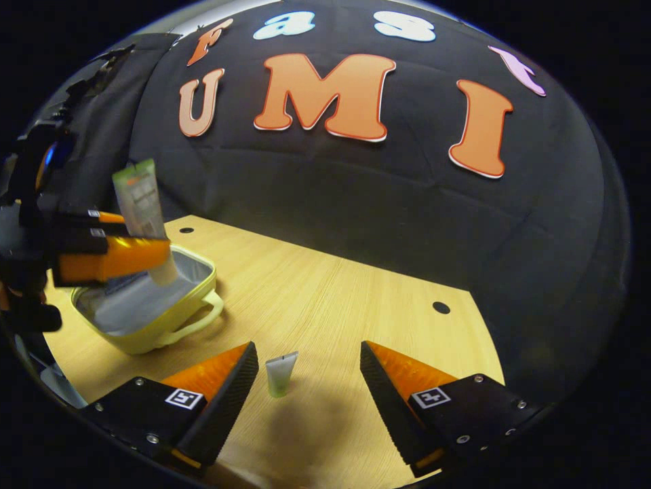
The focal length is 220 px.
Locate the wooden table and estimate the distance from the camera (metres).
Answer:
[344,298], 0.487 metres

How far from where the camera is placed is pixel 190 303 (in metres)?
0.29

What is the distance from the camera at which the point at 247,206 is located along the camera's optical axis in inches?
26.83

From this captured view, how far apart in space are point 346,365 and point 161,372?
30.8cm

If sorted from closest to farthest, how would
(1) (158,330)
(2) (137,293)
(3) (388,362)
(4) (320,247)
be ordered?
(3) (388,362) → (1) (158,330) → (2) (137,293) → (4) (320,247)

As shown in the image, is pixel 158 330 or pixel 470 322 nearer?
pixel 158 330

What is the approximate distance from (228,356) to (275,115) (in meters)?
0.62

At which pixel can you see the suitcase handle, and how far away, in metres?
[206, 319], 0.268 metres

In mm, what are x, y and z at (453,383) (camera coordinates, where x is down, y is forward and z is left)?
(71, 68, -62)

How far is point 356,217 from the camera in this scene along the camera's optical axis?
591 millimetres

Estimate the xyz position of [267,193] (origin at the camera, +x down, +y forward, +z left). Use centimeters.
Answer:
(-17.7, 63.5, 17.5)

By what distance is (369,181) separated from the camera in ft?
1.72

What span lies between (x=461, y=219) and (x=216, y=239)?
0.72 m

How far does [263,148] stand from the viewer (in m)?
0.56

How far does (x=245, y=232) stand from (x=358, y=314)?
0.49 m

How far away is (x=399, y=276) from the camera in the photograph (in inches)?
24.36

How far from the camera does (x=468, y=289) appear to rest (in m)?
0.58

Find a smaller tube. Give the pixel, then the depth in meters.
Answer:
[281,373], 0.215 meters

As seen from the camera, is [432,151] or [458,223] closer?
[432,151]

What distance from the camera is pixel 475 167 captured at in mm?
411
